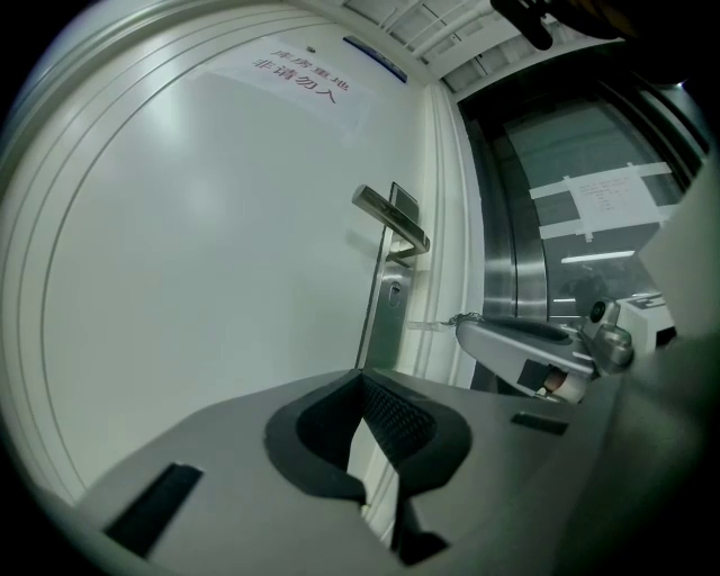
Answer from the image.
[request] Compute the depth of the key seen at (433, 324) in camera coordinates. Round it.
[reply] ~27 cm
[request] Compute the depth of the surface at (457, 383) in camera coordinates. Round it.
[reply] ~29 cm
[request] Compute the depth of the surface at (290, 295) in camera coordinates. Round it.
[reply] ~18 cm
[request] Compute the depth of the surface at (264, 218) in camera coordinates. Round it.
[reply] ~17 cm
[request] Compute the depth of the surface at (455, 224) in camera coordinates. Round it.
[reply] ~32 cm
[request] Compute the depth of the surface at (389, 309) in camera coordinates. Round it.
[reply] ~25 cm
